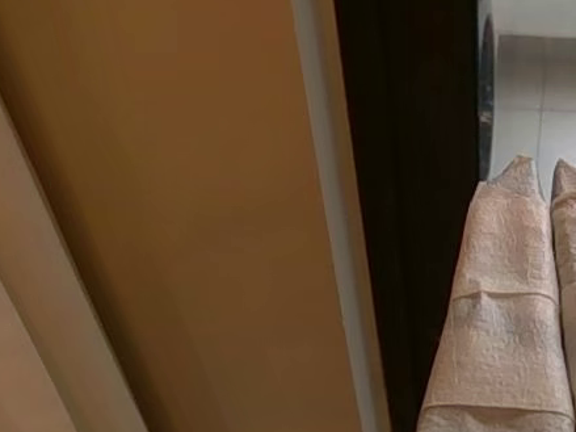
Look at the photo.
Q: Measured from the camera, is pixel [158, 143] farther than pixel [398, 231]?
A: No
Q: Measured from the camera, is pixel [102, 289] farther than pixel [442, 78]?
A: Yes
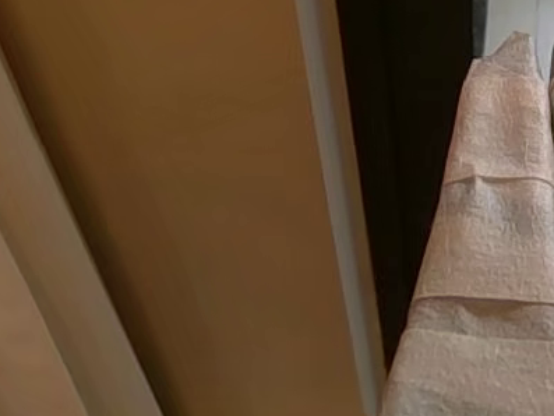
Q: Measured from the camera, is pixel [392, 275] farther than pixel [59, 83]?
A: Yes
